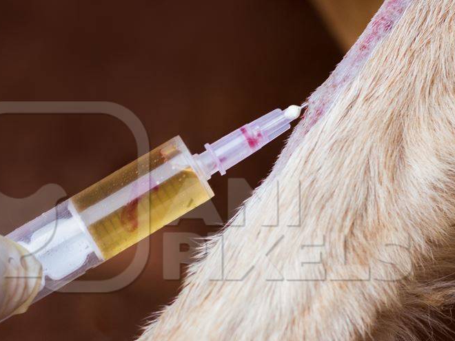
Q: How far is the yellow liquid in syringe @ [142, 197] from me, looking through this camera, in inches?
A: 5.7 inches
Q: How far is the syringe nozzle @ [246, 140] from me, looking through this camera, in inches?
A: 5.5 inches
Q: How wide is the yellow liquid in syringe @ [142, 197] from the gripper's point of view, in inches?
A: 0.5 inches
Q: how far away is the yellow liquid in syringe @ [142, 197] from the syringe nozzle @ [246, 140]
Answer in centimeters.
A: 2.4 centimeters
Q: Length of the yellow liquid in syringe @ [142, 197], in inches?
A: 1.0 inches
